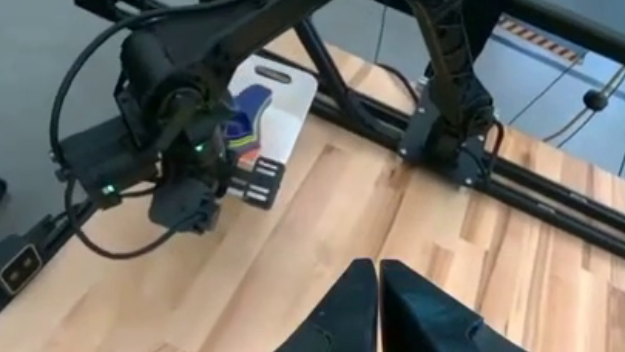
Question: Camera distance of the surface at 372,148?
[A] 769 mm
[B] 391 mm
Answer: A

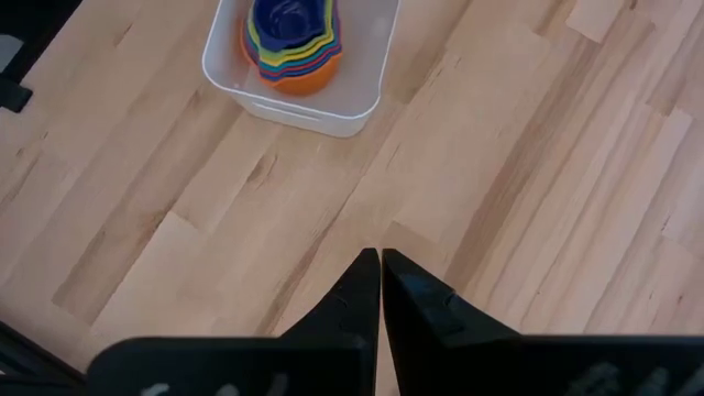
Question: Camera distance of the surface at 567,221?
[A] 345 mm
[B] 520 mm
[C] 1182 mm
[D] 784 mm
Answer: A

